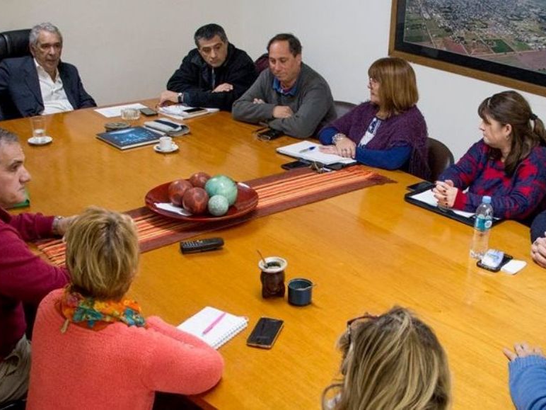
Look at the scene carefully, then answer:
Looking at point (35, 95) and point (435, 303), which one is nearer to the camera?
point (435, 303)

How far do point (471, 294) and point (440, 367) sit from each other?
894mm

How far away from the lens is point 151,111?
3.66 m

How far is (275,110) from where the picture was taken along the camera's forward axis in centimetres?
345

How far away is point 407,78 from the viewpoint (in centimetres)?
292

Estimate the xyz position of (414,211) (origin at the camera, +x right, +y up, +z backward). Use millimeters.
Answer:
(540, -24, -2431)

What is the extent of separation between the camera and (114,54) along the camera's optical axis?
4.85 metres

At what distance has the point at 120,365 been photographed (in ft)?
4.49

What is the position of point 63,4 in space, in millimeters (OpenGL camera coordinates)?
(-1476, 1409, -4494)

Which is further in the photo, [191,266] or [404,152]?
[404,152]

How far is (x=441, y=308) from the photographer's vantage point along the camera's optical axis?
70.5 inches

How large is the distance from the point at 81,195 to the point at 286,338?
1.24m

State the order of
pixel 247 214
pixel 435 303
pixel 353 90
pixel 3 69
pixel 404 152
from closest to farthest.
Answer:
pixel 435 303 < pixel 247 214 < pixel 404 152 < pixel 3 69 < pixel 353 90

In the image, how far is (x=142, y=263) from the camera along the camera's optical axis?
79.5 inches

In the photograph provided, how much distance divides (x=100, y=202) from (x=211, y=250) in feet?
1.98

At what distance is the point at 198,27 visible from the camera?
17.2 feet

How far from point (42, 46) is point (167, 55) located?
4.82ft

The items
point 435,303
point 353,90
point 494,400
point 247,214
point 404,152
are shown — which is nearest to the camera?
point 494,400

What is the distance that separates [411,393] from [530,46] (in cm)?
295

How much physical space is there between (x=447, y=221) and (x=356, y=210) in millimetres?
337

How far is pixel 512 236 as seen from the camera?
7.44 ft

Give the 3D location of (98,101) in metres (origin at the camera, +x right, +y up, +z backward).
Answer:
(-1.33, 0.79, -4.88)

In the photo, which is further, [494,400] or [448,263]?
[448,263]
